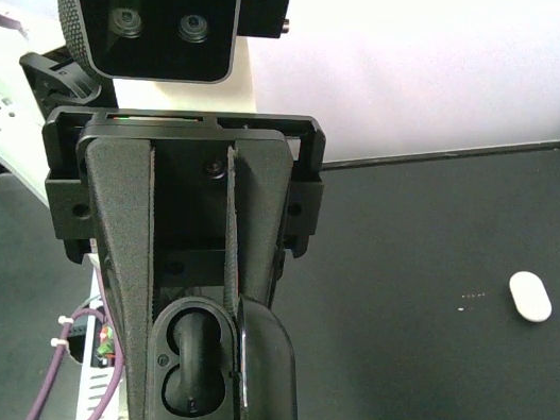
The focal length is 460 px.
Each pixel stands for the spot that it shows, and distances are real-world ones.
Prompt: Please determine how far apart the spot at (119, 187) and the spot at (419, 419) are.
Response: They're about 17 inches apart.

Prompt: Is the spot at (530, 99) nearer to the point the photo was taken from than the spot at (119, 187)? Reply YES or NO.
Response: NO

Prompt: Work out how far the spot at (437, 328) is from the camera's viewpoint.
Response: Roughly 21 inches.

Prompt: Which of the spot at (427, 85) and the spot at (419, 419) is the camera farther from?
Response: The spot at (427, 85), I'd say.

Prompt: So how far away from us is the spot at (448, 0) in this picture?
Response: It's 25 inches away.

